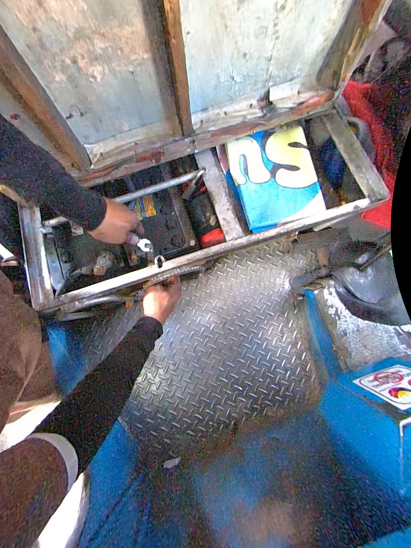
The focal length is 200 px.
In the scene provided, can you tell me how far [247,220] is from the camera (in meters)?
0.451

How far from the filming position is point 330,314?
545 millimetres

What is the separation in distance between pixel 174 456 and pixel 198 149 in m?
0.795

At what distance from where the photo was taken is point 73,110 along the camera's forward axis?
0.329 metres

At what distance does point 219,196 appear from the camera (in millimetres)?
434

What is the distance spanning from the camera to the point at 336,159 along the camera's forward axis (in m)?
0.464

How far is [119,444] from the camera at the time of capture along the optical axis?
0.533 m

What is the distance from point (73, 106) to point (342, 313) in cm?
72.7

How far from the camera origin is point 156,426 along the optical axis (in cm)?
58.2

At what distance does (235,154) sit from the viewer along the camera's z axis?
0.476 metres

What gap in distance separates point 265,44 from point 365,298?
59.3 centimetres

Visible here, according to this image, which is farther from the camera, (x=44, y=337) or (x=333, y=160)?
(x=333, y=160)

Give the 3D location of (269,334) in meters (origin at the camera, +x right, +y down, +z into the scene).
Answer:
(0.198, 0.185, 0.623)

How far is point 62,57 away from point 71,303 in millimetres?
366

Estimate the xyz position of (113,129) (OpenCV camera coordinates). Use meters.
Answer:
(-0.171, -0.269, 0.375)

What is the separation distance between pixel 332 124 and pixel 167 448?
3.048 feet

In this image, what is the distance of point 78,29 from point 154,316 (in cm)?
42.2

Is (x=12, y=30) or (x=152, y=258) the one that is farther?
(x=152, y=258)

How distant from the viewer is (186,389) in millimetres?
601

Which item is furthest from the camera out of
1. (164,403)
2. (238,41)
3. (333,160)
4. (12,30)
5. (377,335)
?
(164,403)

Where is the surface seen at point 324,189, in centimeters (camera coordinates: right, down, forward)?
(28.9, -20.4, 49.0)

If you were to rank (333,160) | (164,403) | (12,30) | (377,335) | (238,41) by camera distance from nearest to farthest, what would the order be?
1. (12,30)
2. (238,41)
3. (333,160)
4. (377,335)
5. (164,403)
